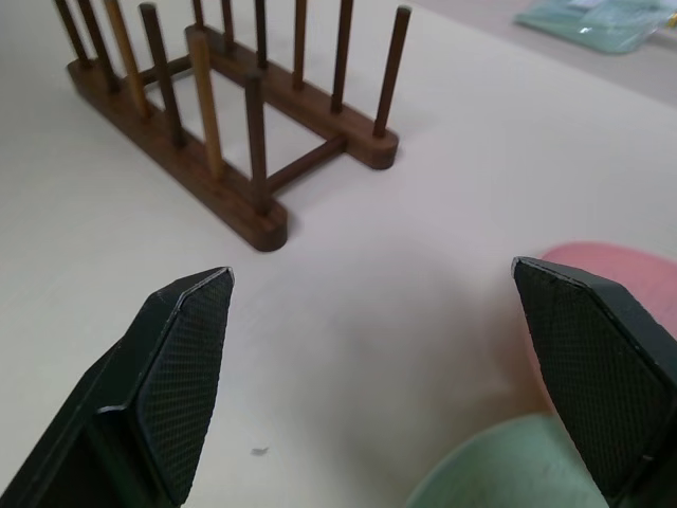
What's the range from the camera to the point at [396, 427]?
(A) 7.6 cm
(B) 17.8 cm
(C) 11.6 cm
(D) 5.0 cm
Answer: (B) 17.8 cm
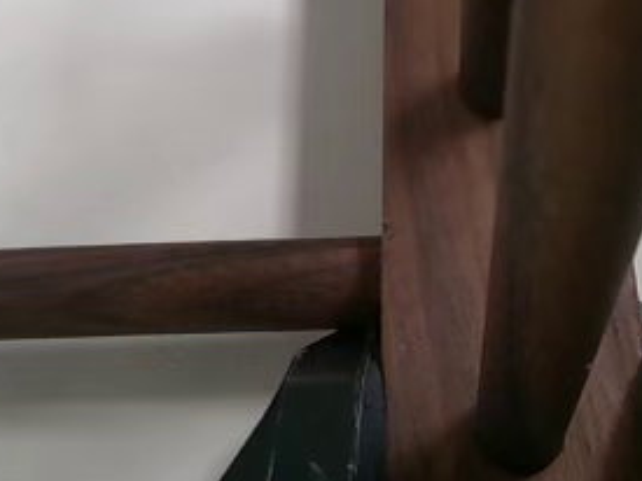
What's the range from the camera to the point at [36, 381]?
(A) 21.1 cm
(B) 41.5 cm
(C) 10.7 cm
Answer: (C) 10.7 cm
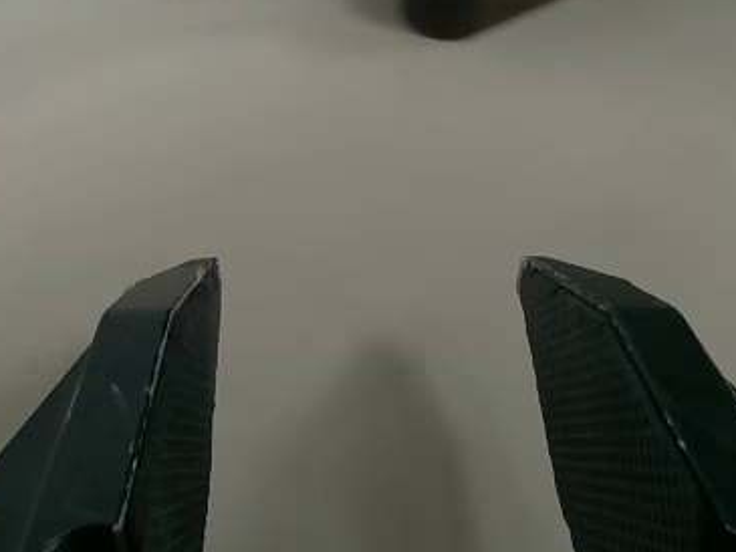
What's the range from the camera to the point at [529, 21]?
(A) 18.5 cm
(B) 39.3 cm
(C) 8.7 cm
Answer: (A) 18.5 cm
